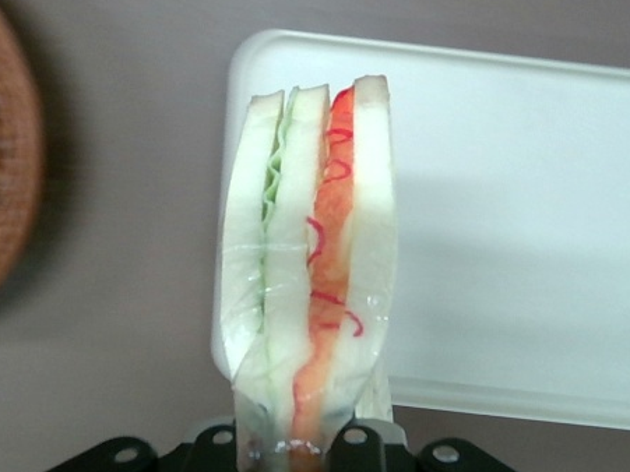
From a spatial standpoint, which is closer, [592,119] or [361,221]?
[361,221]

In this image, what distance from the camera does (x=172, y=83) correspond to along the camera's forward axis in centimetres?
38.9

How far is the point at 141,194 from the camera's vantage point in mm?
407

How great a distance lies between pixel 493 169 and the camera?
1.247 ft

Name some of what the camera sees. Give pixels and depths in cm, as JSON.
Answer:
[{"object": "sandwich", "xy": [310, 284], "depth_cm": 13.7}]

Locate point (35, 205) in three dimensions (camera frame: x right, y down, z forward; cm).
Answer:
(-18.1, -2.0, 36.2)

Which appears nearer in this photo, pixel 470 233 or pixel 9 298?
pixel 470 233

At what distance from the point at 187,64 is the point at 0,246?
17.3 centimetres

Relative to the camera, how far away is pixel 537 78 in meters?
0.366

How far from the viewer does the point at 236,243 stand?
0.479 feet

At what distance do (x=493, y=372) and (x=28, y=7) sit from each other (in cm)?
43.0

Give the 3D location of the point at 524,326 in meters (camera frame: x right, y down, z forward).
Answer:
(0.158, 0.068, 0.401)

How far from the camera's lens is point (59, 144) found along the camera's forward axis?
0.403m

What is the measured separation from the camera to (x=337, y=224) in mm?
144

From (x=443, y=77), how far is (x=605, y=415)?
0.945 feet

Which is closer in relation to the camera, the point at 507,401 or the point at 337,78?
the point at 337,78

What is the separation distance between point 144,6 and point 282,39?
99 mm

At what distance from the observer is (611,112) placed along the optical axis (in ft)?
1.199
